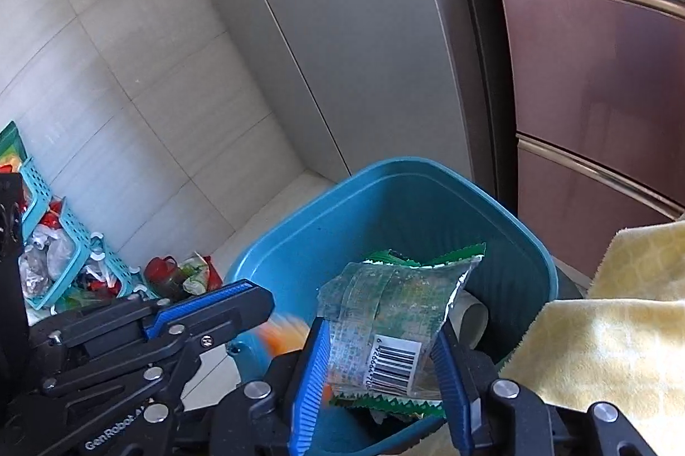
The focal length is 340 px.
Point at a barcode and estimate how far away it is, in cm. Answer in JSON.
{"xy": [392, 361], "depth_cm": 11.2}
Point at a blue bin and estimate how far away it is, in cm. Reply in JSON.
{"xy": [413, 207], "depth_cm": 28.6}
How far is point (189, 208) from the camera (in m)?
1.206
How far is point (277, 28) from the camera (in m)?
0.725
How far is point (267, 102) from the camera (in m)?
1.193
